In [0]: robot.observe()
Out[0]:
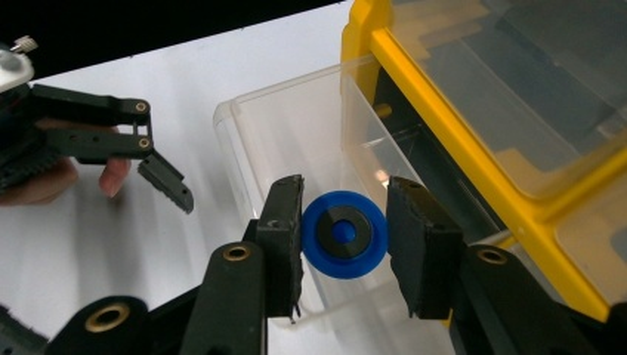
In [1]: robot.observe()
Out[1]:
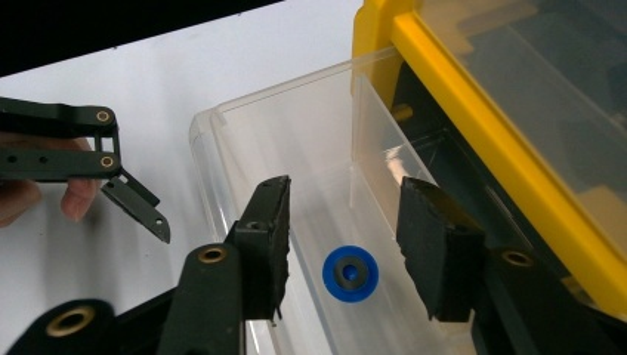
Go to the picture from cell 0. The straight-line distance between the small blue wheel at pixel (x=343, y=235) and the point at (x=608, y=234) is 0.078 m.
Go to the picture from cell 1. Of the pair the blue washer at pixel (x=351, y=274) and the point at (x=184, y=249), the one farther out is the point at (x=184, y=249).
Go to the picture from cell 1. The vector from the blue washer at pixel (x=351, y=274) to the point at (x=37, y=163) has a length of 0.153 m.
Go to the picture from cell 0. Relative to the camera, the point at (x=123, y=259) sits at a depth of 0.237 m.
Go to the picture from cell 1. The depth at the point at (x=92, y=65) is 0.302 m.
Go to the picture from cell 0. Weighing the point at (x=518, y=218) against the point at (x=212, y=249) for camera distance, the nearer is the point at (x=518, y=218).
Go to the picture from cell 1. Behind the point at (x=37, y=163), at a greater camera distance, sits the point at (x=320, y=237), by 0.077 m.
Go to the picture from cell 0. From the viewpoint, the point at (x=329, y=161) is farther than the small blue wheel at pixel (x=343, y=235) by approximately 0.188 m.
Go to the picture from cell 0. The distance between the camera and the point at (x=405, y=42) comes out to 0.166 m.
